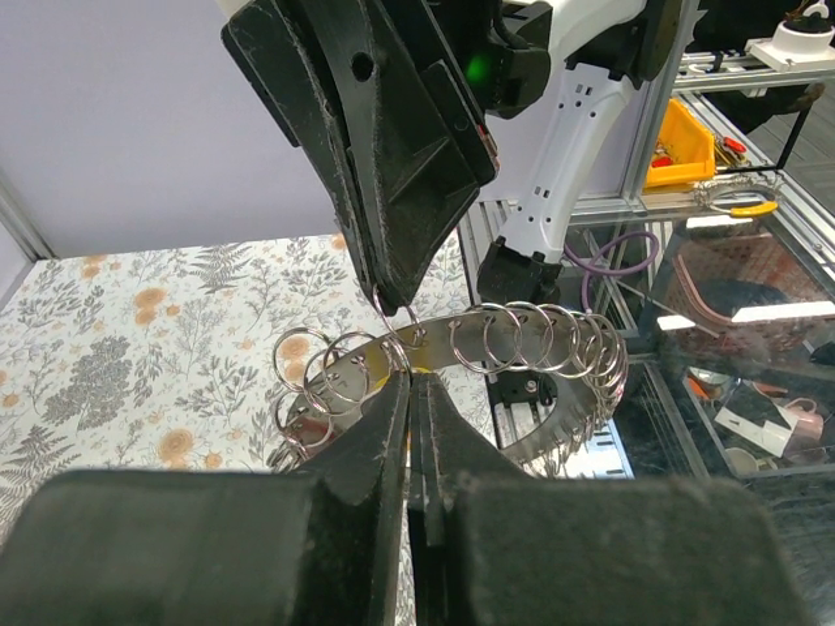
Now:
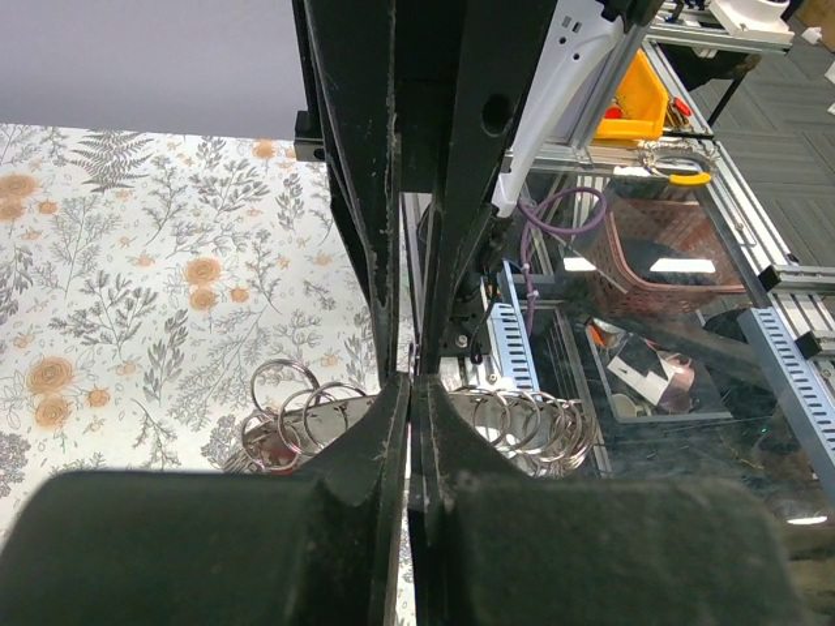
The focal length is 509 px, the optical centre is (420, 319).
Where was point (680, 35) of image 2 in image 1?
[724, 82]
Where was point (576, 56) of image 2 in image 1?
[592, 114]
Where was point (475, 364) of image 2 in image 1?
[546, 407]
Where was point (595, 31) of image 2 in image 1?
[606, 91]
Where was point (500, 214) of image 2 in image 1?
[547, 260]
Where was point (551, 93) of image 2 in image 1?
[575, 148]
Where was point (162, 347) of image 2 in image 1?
[263, 414]
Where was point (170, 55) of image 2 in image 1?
[262, 178]
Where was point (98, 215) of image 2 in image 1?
[210, 312]
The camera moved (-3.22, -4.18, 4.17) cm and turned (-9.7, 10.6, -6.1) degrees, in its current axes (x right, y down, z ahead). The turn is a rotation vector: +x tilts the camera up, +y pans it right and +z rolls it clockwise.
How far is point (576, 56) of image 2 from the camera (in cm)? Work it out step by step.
In image 1: (592, 114)
Lens distortion: small
Without the rotation = (592, 114) rotated by (9.7, -10.6, 6.1) degrees = (528, 35)
Parallax in x = 528 - 576 = -48 px
Pixels from centre = 528 - 420 = 108 px
Depth = (focal length × move right - pixels from centre × move ahead) / parallax = (509 × (-3.22) - 108 × 4.17) / (-48) = (-1638.98 - 450.36) / (-48) = -2089.34 / (-48) = 43.5 cm
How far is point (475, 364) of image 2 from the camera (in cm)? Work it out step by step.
In image 1: (546, 407)
Lens distortion: small
Without the rotation = (546, 407) rotated by (9.7, -10.6, 6.1) degrees = (443, 326)
Parallax in y = 326 - 364 = -38 px
Pixels from centre = 326 - 319 = 7 px
Depth = (focal length × move down - pixels from centre × move ahead) / parallax = (509 × (-4.18) - 7 × 4.17) / (-38) = (-2127.62 - 29.19) / (-38) = -2156.81 / (-38) = 56.8 cm
